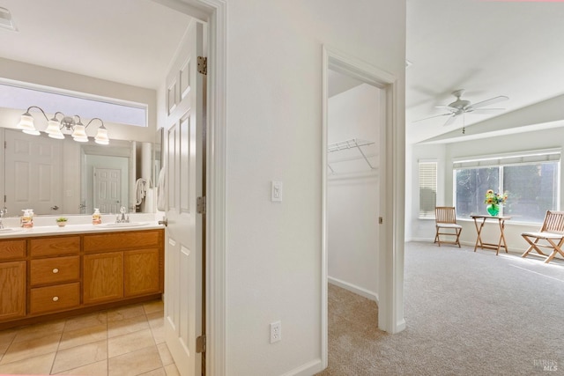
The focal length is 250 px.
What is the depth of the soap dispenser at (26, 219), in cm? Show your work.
Endpoints: (27, 209), (27, 228)
True span ≈ 19.0 cm
Span in pixels = 228 − 209 = 19 px
Distance from the camera = focal length × true span / span in pixels = 250 × 19.0 / 19 = 250.0 cm
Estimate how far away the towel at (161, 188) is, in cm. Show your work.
Endpoints: (161, 167), (161, 211)
True span ≈ 35.5 cm
Span in pixels = 211 − 167 = 44 px
Distance from the camera = focal length × true span / span in pixels = 250 × 35.5 / 44 = 201.7 cm
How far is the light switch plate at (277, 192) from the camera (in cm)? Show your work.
Endpoints: (277, 180), (276, 202)
True span ≈ 12.7 cm
Span in pixels = √((277 − 276)² + (202 − 180)²) = 22 px
Distance from the camera = focal length × true span / span in pixels = 250 × 12.7 / 22 = 144.3 cm
